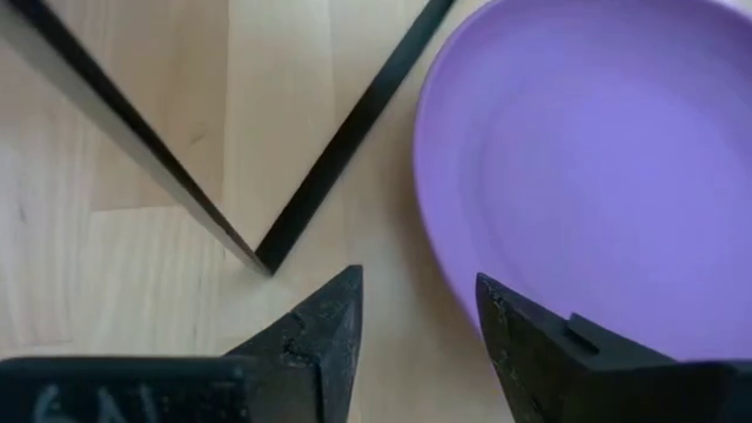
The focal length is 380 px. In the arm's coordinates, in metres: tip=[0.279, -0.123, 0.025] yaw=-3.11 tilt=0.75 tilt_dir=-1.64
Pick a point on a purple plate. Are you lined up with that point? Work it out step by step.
Purple plate: at (583, 127)
Going straight down, the gripper lands at: (399, 295)
Error right in the picture ~ 0.082 m
Error up in the picture ~ 0.073 m
Picture right, in the arm's axes = (cos(yaw), sin(yaw)) = (cos(-3.11), sin(-3.11)) = (-1.000, -0.032)
Picture up, in the arm's axes = (-sin(yaw), cos(yaw)) = (0.032, -1.000)
Move = error right * picture right + error up * picture up = 0.082 * (-1.000, -0.032) + 0.073 * (0.032, -1.000) = (-0.080, -0.076) m
New position = tip + move = (0.279, -0.123) + (-0.080, -0.076) = (0.199, -0.199) m
Distance to move = sqrt((-0.080)**2 + (-0.076)**2) = 0.110 m
Lined up (within 0.02 m)? 0.110 >= 0.02, so no
